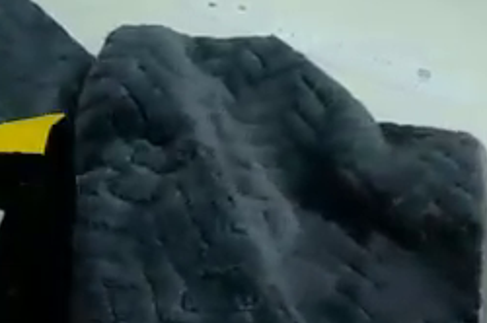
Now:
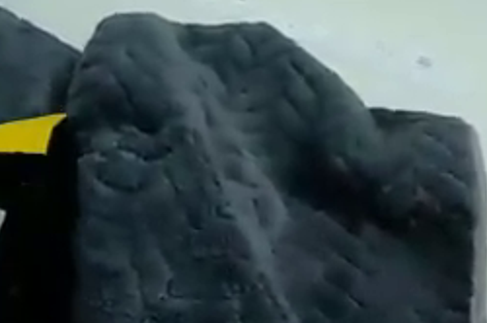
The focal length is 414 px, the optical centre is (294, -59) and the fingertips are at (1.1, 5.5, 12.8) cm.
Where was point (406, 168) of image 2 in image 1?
[416, 182]
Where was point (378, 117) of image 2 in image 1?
[387, 131]
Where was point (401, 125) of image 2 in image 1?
[409, 139]
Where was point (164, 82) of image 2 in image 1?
[175, 95]
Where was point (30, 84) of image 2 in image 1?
[38, 91]
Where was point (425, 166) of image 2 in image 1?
[435, 180]
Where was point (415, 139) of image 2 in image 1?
[424, 153]
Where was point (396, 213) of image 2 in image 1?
[407, 226]
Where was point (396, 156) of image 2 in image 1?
[405, 170]
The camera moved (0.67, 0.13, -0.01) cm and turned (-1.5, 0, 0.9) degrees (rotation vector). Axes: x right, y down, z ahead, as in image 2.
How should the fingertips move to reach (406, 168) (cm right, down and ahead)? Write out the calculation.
Same point in image 1: (416, 182)
Lens distortion: too large to triangulate
Depth ≈ 18.1 cm
Right of the camera ≈ 5.7 cm
Down from the camera ≈ 11.5 cm
Offset = (right, down, depth) - fingertips = (5.7, 11.5, 18.1) - (1.1, 5.5, 12.8) = (4.6, 6.0, 5.3) cm
Is that point where the fingertips would close? no
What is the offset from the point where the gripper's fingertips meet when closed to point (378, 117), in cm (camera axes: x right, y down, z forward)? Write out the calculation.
Same point in image 1: (387, 131)
Lens distortion: too large to triangulate
Depth ≈ 24.0 cm
Right of the camera ≈ 5.3 cm
Down from the camera ≈ 11.1 cm
Offset = (right, down, depth) - fingertips = (5.3, 11.1, 24.0) - (1.1, 5.5, 12.8) = (4.2, 5.6, 11.2) cm
Is that point where the fingertips would close? no
